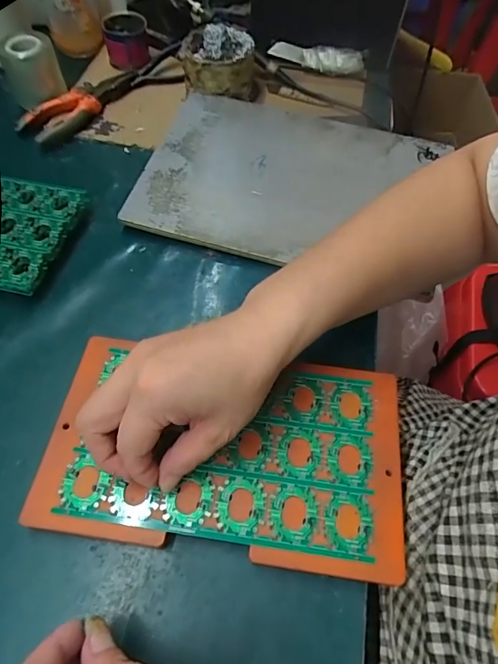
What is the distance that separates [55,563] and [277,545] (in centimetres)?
14.1

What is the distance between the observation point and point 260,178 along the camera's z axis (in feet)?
1.432

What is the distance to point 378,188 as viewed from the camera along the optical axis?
1.423 ft

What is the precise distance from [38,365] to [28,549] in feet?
0.440

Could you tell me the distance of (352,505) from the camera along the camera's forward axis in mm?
274

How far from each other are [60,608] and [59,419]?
0.117 m

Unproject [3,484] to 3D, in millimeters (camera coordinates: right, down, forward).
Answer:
(-171, 106, 298)

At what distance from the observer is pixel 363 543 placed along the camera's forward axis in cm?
26.3

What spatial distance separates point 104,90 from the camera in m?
0.525

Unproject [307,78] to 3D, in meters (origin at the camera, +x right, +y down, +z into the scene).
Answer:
(0.075, -0.327, 0.553)

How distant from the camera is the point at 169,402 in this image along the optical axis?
226 mm

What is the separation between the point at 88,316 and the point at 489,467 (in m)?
0.317

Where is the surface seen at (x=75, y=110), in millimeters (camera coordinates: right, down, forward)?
(-205, -262, 506)

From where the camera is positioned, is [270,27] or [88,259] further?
[270,27]

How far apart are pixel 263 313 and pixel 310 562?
153 millimetres

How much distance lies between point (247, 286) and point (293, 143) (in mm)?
176

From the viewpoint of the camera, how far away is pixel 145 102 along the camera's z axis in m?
0.537

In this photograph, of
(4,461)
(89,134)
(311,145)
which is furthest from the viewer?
(89,134)

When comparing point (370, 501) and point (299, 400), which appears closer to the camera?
point (370, 501)

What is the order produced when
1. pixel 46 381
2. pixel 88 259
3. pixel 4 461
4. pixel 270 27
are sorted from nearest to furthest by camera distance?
pixel 4 461 < pixel 46 381 < pixel 88 259 < pixel 270 27

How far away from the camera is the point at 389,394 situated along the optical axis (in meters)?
0.316

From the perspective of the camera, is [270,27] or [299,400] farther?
[270,27]

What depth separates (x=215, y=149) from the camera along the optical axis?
1.495ft
